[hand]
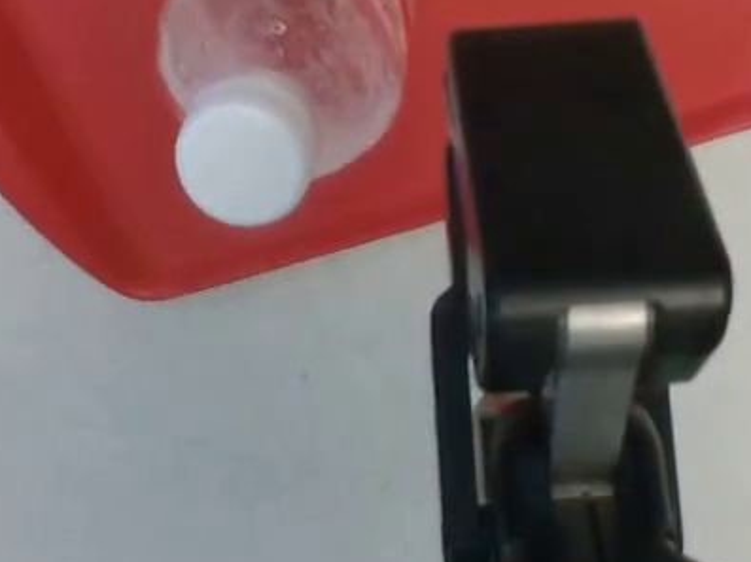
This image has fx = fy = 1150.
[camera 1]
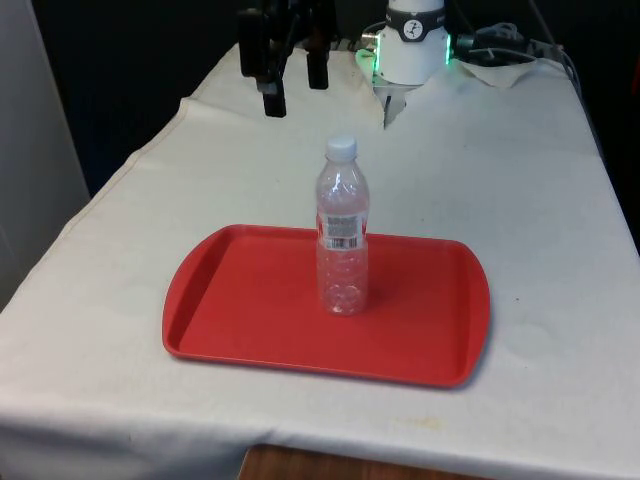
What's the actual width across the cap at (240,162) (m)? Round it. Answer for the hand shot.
Roughly 0.03 meters
